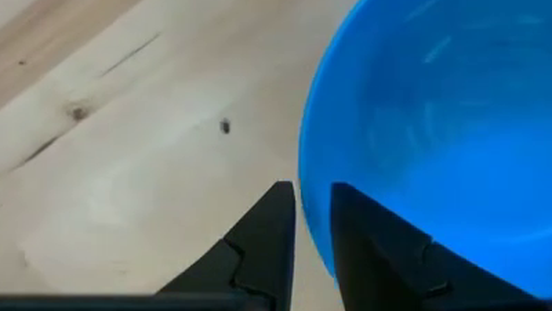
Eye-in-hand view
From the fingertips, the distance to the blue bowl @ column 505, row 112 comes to 3 in.
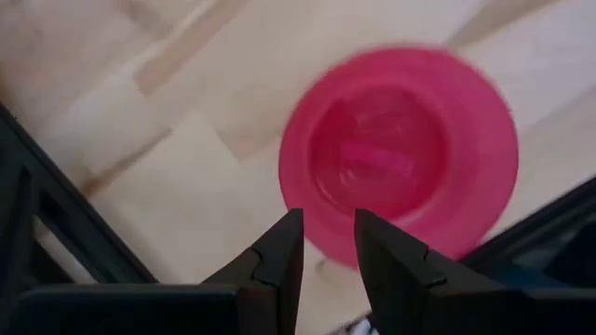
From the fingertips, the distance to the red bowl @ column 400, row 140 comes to 5 in.
